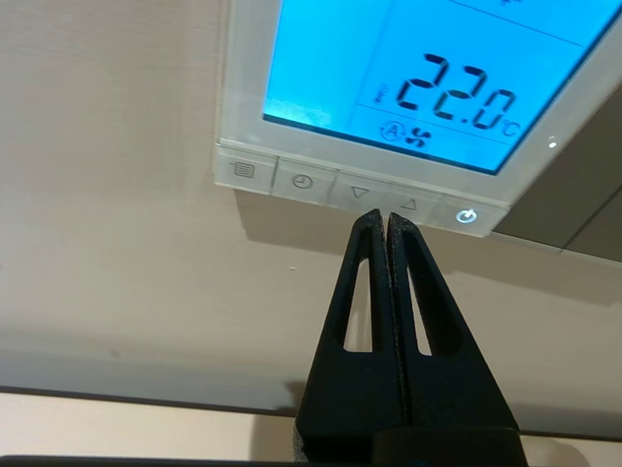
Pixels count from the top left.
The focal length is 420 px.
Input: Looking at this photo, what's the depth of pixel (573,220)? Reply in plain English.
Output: I'd estimate 0.129 m.
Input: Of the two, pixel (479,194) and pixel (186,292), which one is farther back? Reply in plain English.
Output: I'd go with pixel (186,292).
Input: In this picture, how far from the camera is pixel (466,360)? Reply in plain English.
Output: The depth is 0.079 m.
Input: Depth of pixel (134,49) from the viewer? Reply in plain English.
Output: It's 0.114 m away.
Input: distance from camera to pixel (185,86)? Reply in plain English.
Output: The camera is 0.120 m from pixel (185,86).
